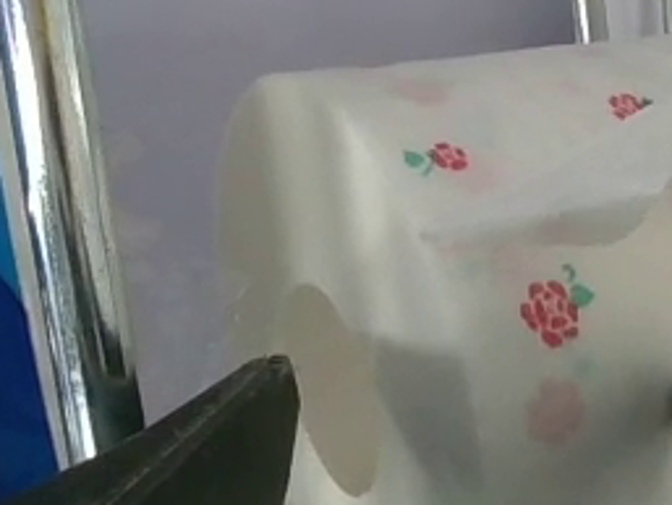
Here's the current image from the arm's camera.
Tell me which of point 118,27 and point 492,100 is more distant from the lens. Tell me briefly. Farther: point 118,27
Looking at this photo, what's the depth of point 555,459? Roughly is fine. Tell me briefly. Roughly 5 inches from the viewpoint.
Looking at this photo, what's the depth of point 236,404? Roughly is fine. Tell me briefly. That's 5 inches.
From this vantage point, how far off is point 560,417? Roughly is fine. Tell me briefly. Approximately 5 inches.
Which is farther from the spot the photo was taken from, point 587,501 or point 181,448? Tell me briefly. Point 587,501, by depth.
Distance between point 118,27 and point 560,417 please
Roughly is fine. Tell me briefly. Around 11 inches.
